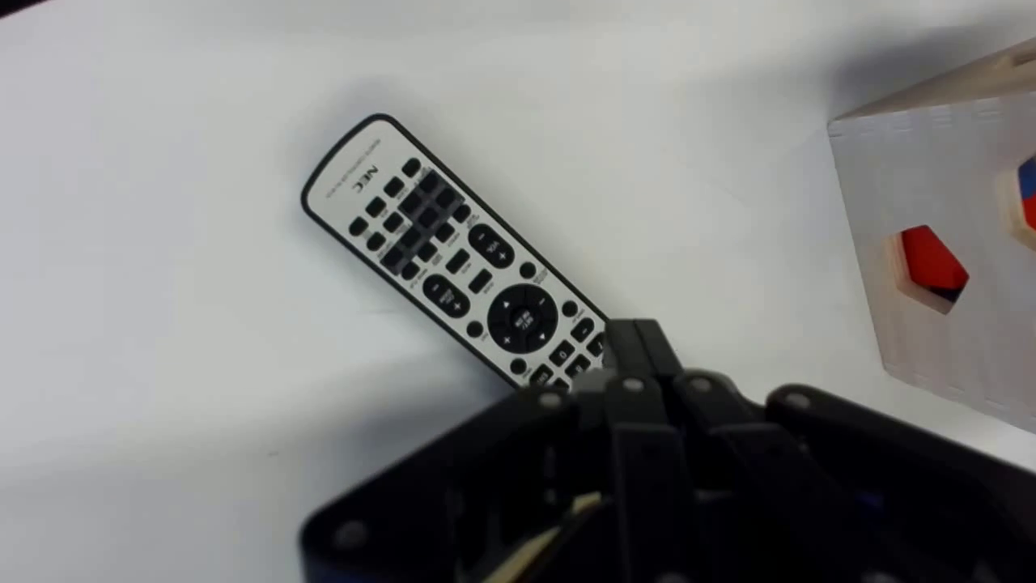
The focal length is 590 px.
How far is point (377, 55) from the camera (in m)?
0.242
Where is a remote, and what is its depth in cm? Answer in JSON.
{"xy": [386, 199], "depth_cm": 23.0}
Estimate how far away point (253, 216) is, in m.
0.243
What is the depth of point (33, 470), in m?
0.244
